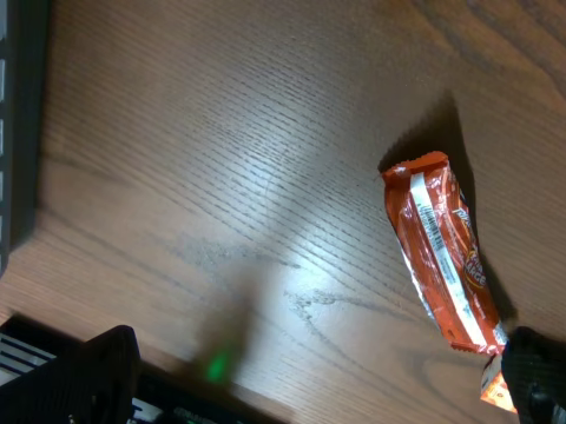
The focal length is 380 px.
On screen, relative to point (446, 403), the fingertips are higher.
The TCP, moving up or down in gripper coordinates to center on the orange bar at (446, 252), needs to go 59 millimetres down.
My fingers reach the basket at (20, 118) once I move 198 millimetres left, 18 millimetres up and 183 millimetres forward.
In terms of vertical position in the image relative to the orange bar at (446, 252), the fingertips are further down.
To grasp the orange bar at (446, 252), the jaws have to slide right.
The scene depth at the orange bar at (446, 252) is 246 millimetres.
